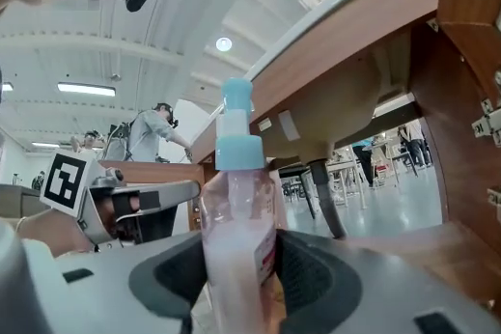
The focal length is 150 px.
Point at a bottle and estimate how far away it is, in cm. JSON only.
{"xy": [238, 231], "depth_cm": 7.3}
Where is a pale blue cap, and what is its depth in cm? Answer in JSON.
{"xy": [238, 152], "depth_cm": 7.4}
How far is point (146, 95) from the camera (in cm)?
262.2
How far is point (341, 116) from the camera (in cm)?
22.5
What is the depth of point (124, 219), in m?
0.141
